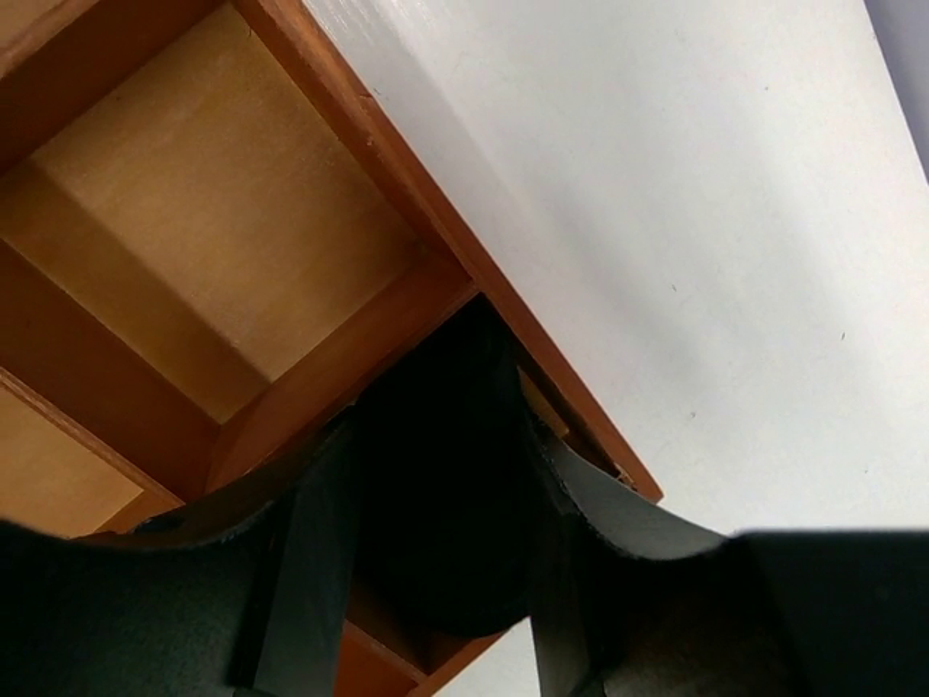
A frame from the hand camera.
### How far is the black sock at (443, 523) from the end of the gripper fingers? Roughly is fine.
approximately 1 inch

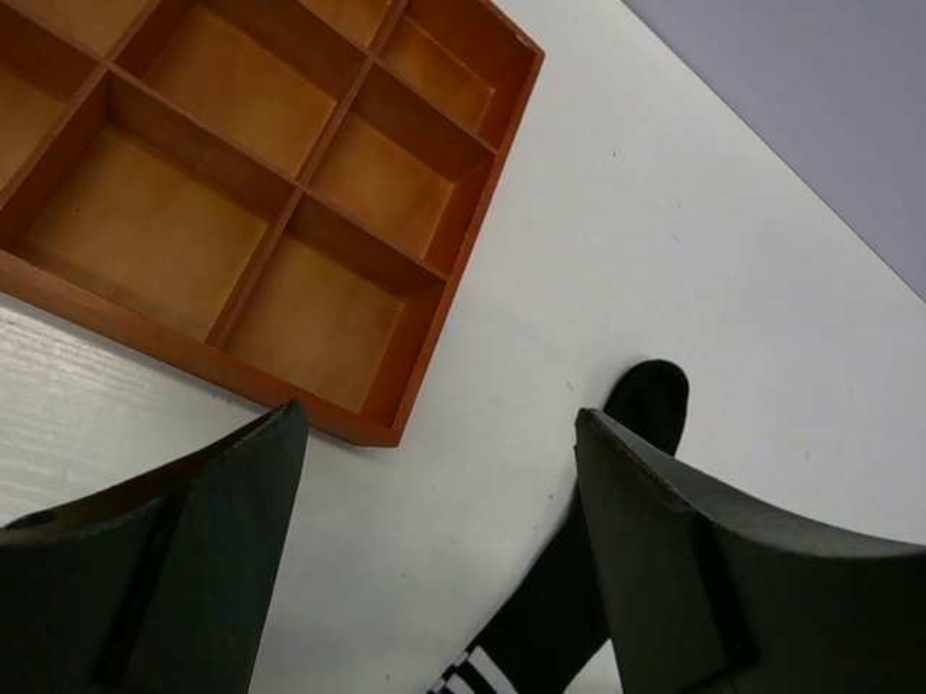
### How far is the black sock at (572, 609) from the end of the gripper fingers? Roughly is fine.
approximately 11 inches

